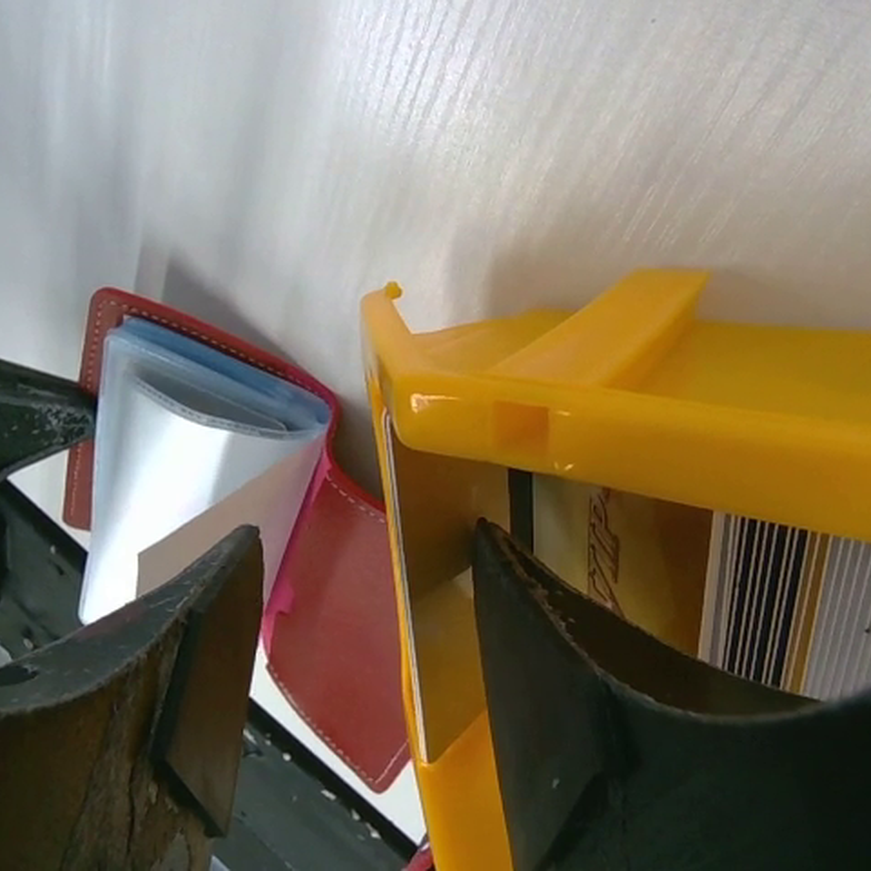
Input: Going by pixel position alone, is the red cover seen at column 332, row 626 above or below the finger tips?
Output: below
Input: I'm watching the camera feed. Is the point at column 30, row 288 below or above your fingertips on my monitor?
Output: above
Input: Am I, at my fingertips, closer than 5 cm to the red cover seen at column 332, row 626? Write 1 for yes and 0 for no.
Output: 0
